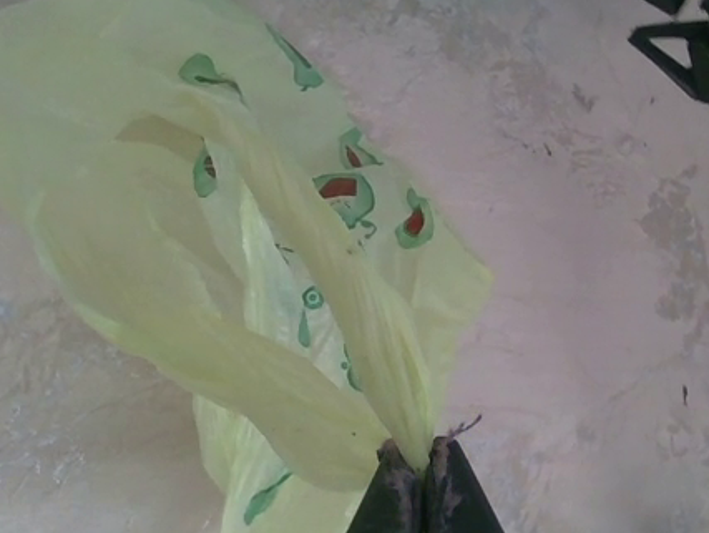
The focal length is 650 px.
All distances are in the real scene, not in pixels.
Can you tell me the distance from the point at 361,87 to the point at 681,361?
420 mm

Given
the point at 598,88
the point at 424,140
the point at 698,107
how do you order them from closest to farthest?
the point at 424,140
the point at 598,88
the point at 698,107

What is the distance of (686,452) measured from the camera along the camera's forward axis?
2.027 feet

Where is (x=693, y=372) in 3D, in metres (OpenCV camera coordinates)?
(0.344, 0.108, 0.631)

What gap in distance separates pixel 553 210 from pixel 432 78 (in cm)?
16.1

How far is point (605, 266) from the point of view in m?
0.588

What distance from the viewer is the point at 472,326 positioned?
519mm

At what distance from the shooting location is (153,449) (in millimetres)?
409

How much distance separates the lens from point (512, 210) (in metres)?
0.545

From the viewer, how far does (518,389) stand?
1.752ft

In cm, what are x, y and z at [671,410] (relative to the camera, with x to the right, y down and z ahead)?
(31.2, 14.2, 61.3)

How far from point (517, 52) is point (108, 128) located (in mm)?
359

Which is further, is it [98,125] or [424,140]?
[424,140]

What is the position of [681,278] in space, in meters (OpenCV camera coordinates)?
(0.335, 0.012, 0.635)

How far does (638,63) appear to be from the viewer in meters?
0.633

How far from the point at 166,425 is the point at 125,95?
20.0 centimetres

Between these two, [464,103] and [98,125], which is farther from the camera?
[464,103]

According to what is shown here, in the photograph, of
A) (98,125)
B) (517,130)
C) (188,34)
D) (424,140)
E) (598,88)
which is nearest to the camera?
(98,125)

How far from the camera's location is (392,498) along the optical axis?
0.076 meters

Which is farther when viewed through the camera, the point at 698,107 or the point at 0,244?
the point at 698,107

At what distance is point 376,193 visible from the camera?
470 millimetres

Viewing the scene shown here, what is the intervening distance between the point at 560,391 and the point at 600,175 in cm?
20.7

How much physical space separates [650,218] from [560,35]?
20.0 cm
